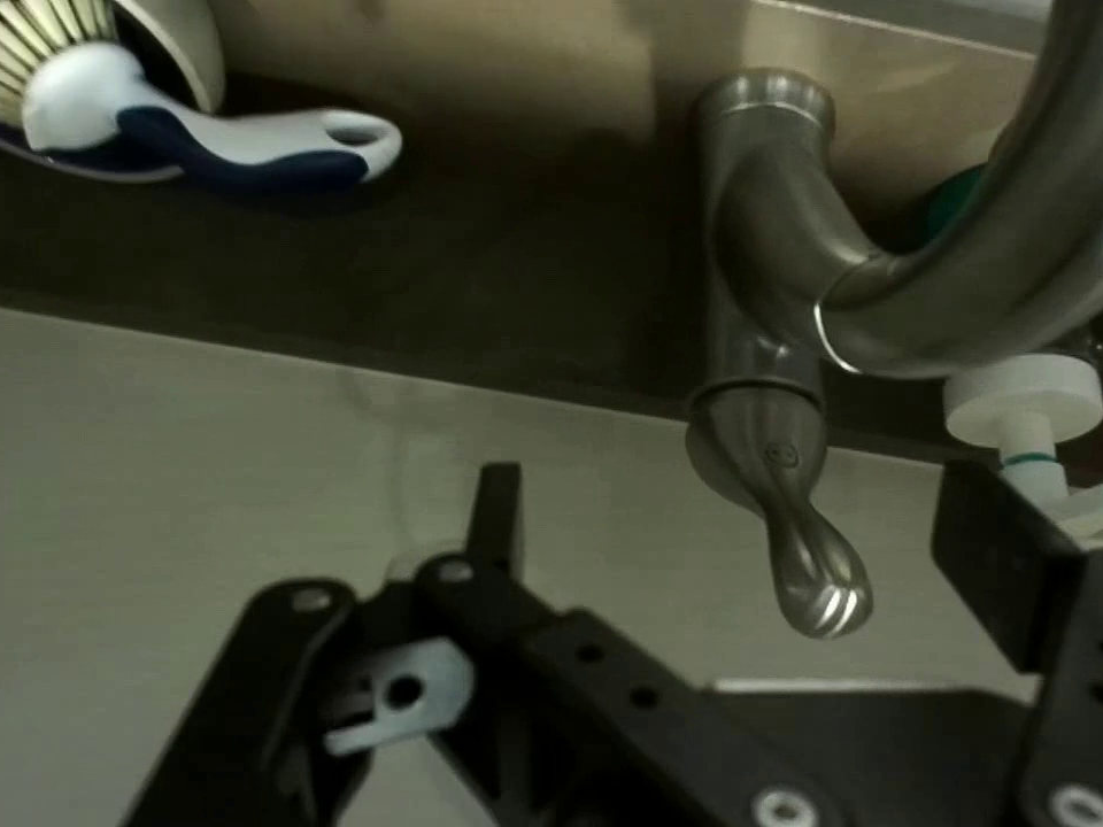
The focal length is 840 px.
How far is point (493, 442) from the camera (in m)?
0.397
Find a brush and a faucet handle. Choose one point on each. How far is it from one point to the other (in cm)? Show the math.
Brush: at (51, 76), depth ≈ 30.8 cm
Faucet handle: at (755, 432), depth ≈ 28.6 cm
Offset in the image plane ≈ 28.4 cm
Depth offset = 30.8 − 28.6 = 2.2 cm
Total distance = √(offset in the image plane² + depth offset²) = √(28.4² + 2.2²) = 28.5 cm
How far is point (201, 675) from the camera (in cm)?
34.4
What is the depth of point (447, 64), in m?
0.357
